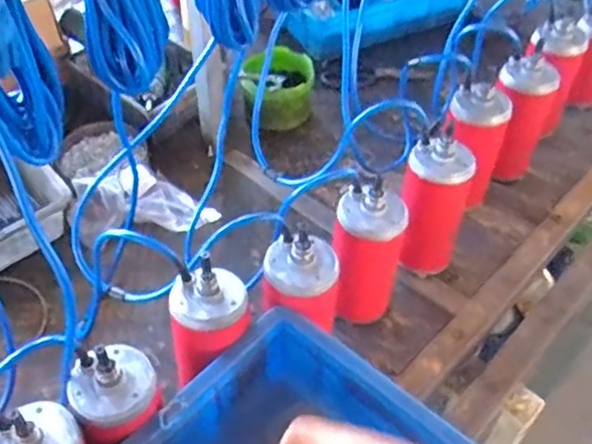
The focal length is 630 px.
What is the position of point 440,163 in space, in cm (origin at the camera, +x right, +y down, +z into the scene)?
(16.6, -6.8, 73.4)

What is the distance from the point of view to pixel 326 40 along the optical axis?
1101mm

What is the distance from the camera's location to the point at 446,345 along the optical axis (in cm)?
75.2

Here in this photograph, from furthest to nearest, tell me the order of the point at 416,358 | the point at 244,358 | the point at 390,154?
the point at 390,154 → the point at 416,358 → the point at 244,358

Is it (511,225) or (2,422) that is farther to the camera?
(511,225)

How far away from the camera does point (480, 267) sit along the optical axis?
2.811ft

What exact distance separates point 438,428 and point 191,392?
21.8 centimetres

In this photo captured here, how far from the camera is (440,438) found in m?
0.542

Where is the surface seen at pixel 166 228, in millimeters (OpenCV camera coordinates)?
(-177, 9, 849)

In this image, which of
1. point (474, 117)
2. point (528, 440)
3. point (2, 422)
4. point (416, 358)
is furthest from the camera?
point (528, 440)

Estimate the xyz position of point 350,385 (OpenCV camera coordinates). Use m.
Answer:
(0.050, 0.152, 0.590)

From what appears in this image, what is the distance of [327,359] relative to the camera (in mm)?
596

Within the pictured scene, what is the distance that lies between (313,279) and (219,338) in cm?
10.6

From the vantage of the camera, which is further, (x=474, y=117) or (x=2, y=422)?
(x=474, y=117)

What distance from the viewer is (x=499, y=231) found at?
0.891m

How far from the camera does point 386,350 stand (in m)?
0.757

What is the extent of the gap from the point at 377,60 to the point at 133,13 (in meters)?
0.711

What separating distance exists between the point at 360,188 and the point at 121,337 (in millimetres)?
341

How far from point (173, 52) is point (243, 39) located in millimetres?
525

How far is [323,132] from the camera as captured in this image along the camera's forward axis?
41.46 inches

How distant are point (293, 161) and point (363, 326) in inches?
12.84

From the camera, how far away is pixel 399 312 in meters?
0.788

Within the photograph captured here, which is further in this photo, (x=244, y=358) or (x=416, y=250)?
(x=416, y=250)
